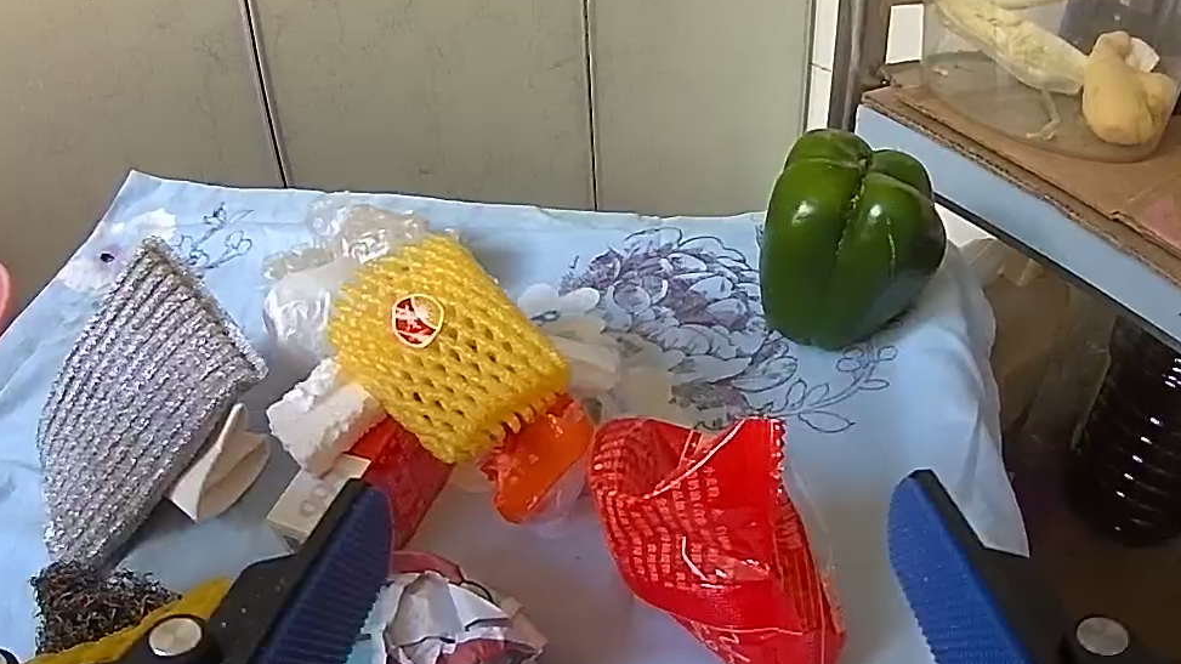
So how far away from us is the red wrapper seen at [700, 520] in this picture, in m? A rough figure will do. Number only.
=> 0.18
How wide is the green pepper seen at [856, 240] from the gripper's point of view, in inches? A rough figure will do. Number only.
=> 3
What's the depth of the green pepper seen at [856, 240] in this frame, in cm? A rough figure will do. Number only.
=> 28
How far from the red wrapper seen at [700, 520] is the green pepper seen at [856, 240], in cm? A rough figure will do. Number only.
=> 14
